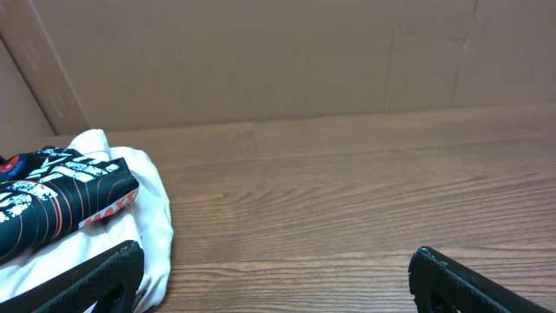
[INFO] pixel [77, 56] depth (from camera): 55.8 centimeters.
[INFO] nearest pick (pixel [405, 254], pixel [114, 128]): Pixel [405, 254].
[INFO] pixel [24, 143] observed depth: 59.1 centimeters.
